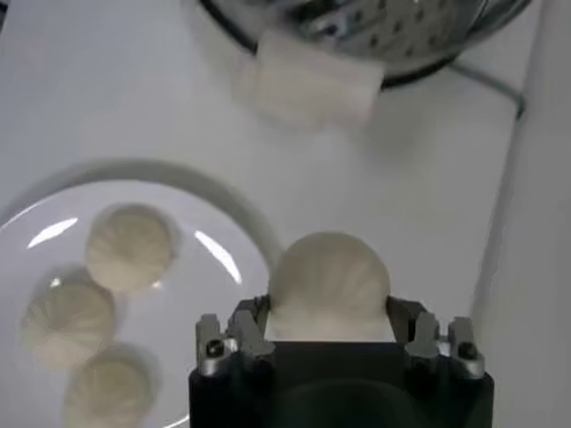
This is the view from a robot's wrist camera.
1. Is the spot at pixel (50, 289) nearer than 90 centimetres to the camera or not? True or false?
true
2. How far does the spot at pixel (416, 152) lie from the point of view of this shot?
50.5 centimetres
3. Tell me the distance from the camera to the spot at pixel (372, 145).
49.3 centimetres
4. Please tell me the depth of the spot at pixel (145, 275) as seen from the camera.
43.7 centimetres
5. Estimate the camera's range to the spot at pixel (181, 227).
42.7 centimetres
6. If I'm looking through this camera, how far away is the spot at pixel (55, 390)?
42.1 centimetres
